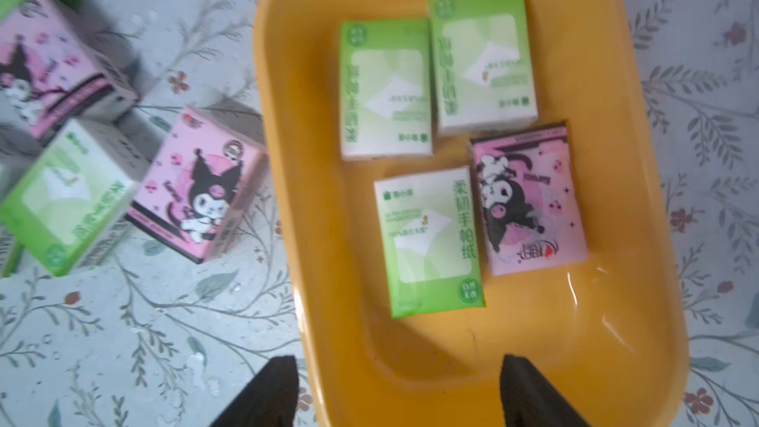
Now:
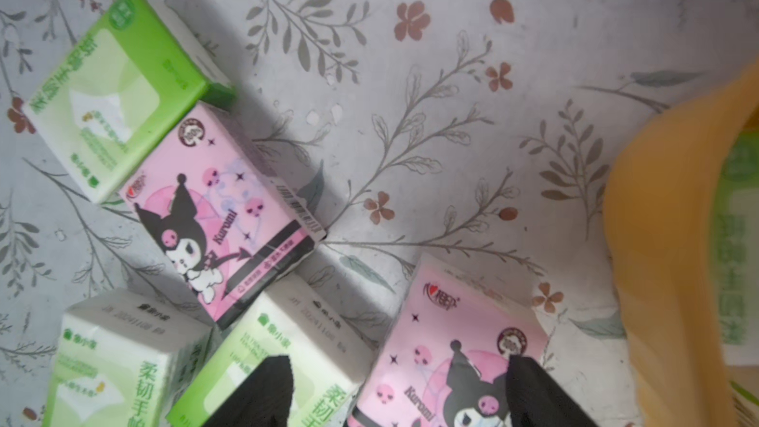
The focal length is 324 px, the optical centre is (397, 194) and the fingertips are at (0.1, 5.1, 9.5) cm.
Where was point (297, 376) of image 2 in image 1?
[91, 174]
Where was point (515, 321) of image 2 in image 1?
[237, 137]
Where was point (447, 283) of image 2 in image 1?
[197, 113]
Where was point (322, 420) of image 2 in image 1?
[108, 207]
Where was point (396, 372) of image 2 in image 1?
[159, 171]
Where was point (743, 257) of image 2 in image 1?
[357, 90]
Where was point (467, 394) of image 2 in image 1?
[204, 184]
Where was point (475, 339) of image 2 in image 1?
[210, 147]
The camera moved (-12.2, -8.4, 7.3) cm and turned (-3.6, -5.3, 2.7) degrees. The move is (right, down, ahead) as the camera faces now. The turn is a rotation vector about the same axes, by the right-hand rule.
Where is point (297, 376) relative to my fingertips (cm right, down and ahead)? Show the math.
Match in image 1: (91, 174)
Lens distortion: small
Corrected for the turn = (91, 174) rotated by (3.6, 5.3, -2.7) degrees = (141, 169)
Disparity in y = 169 − 376 = -207 px
Pixels from centre = 169 − 194 = -25 px
Depth = (focal length × move down − pixels from centre × move ahead) ÷ disparity = (324 × (-8.4) − (-25) × 7.3) ÷ (-207) = (-2721.6 − (-182.5)) ÷ (-207) = -2539.1 ÷ (-207) = 12.3 cm
Right of the camera ≈ -3.8 cm
Down from the camera ≈ 6.5 cm
From the fingertips = (right, down, depth) − fingertips = (-3.8, 6.5, 12.3) − (0.1, 5.1, 9.5) = (-3.9, 1.4, 2.8) cm
Between the fingers? no
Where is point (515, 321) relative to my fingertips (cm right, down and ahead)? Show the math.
Match in image 1: (237, 137)
Lens distortion: small
Corrected for the turn = (237, 137) rotated by (3.6, 5.3, -2.7) degrees = (268, 125)
Disparity in x = 268 − 515 = -247 px
Pixels from centre = 268 − 397 = -129 px
Depth = (focal length × move right − pixels from centre × move ahead) ÷ disparity = (324 × (-12.2) − (-129) × 7.3) ÷ (-247) = (-3952.8 − (-941.7)) ÷ (-247) = -3011.1 ÷ (-247) = 12.2 cm
Right of the camera ≈ 4.5 cm
Down from the camera ≈ 4.5 cm
From the fingertips = (right, down, depth) − fingertips = (4.5, 4.5, 12.2) − (0.1, 5.1, 9.5) = (4.4, -0.6, 2.7) cm
Between the fingers? no
